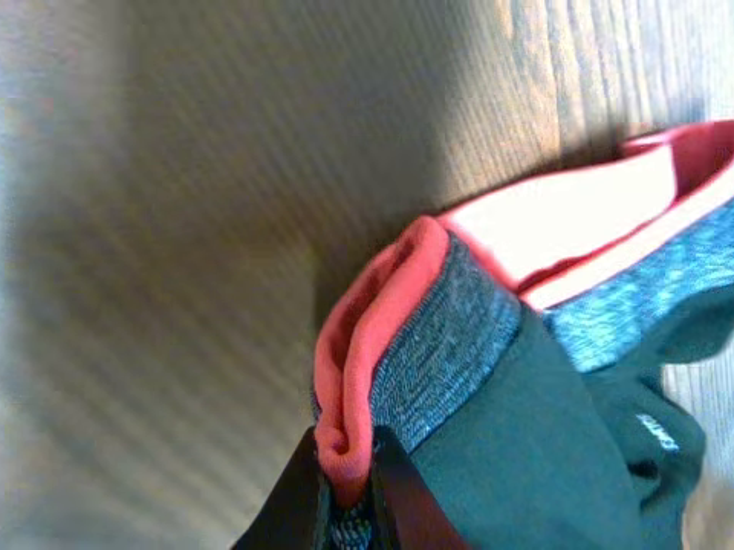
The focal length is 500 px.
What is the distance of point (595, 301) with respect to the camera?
0.584 feet

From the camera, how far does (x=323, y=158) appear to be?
0.141m

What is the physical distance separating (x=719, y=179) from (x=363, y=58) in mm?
130

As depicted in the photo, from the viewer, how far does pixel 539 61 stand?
181mm

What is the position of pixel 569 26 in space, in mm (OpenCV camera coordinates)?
(75, -92, 185)

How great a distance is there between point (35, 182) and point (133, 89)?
0.096 ft

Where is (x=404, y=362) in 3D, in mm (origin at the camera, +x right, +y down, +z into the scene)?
(8, 19, 111)

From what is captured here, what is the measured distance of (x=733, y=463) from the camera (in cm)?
45.3

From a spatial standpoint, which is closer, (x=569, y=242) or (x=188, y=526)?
(x=188, y=526)

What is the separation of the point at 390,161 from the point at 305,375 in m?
0.072

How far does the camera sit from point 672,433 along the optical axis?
0.282 m

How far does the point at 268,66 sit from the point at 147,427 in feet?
0.330

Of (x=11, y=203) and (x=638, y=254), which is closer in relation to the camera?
(x=11, y=203)

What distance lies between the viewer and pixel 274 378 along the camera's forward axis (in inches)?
5.93

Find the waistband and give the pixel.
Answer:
(470, 327)

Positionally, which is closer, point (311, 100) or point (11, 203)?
point (11, 203)

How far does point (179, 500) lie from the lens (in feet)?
0.469

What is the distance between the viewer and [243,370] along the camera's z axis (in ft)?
0.473
